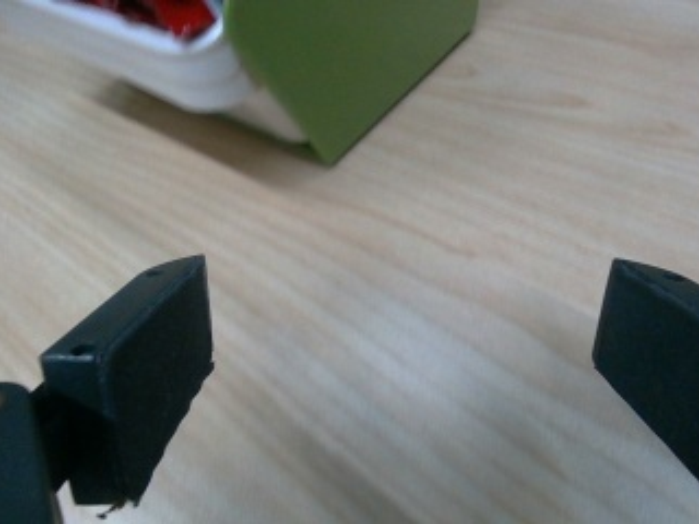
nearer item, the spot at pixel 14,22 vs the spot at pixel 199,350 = the spot at pixel 199,350
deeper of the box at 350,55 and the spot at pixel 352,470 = the box at 350,55
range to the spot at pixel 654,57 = 21 centimeters
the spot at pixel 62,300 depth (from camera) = 16 centimeters
